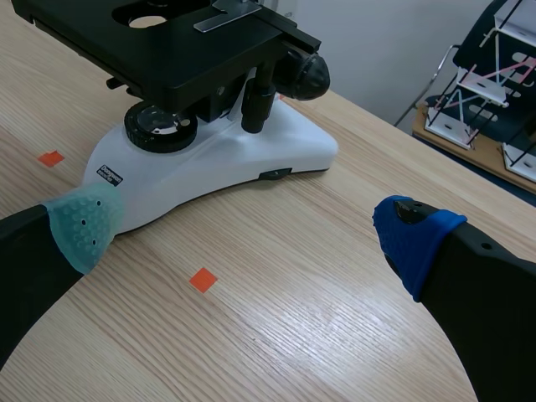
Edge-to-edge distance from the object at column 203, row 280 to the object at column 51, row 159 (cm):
20
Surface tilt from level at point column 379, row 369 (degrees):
0
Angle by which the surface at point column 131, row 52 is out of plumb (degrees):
87
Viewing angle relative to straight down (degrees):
38
